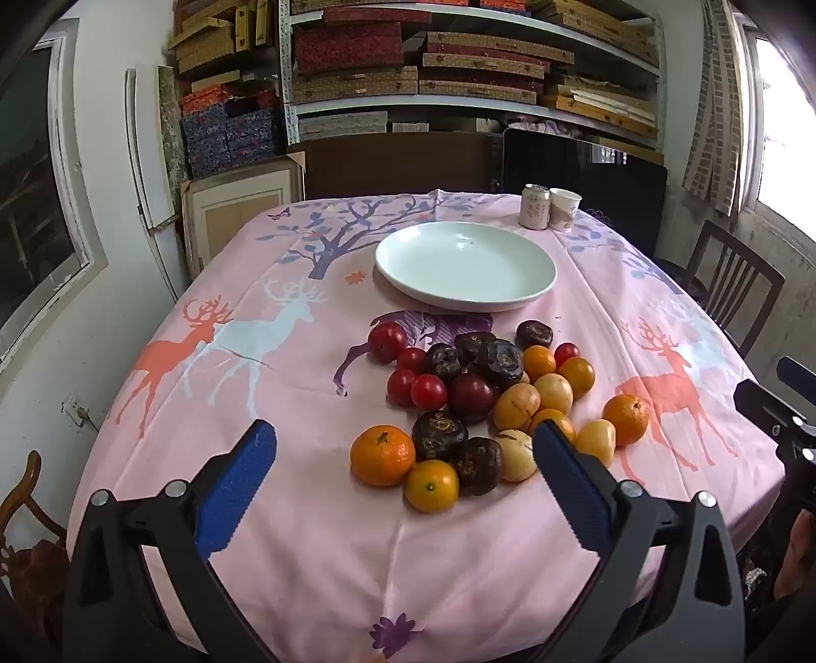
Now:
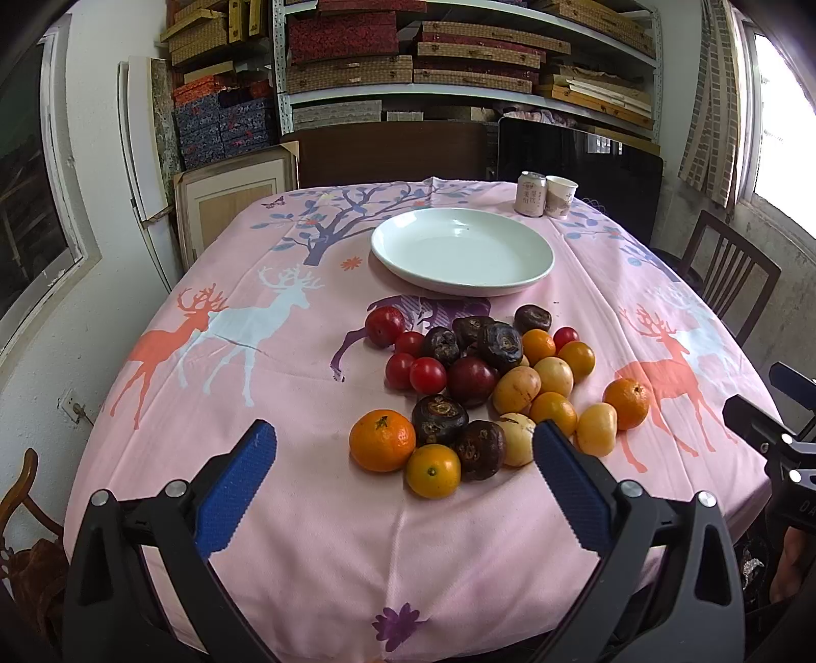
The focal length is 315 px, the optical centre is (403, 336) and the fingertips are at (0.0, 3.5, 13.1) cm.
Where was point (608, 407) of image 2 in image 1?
[607, 423]
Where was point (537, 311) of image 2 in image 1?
[539, 326]
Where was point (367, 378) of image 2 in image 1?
[369, 393]
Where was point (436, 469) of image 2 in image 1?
[434, 485]
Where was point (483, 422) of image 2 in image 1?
[481, 439]
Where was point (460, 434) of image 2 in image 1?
[459, 450]
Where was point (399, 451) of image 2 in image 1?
[398, 466]
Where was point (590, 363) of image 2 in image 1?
[590, 379]
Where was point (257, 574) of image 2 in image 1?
[258, 581]
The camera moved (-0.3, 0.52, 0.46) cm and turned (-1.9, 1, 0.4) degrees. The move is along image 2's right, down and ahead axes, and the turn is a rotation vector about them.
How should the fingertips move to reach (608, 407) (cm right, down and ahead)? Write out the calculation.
Match in image 1: (607, 423)
Lens distortion: too large to triangulate
Depth by eye: about 20.3 cm
Right of the camera: about 16.0 cm
Down from the camera: about 5.5 cm
Offset = (right, down, depth) - fingertips = (16.0, 5.5, 20.3) - (0.0, 3.5, 13.1) = (16.0, 2.0, 7.2) cm
Would the fingertips close on that exact spot? no
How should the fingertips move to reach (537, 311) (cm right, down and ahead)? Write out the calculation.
Match in image 1: (539, 326)
Lens distortion: small
With the camera's turn undone = (539, 326) rotated by (1.9, -1, -0.4) degrees = (533, 315)
Shift in x = 533 - 537 = -4 px, too small to triangulate
Depth by eye: about 32.1 cm
Right of the camera: about 14.7 cm
Down from the camera: about -2.7 cm
Offset = (right, down, depth) - fingertips = (14.7, -2.7, 32.1) - (0.0, 3.5, 13.1) = (14.7, -6.2, 19.0) cm
Would the fingertips close on that exact spot? no
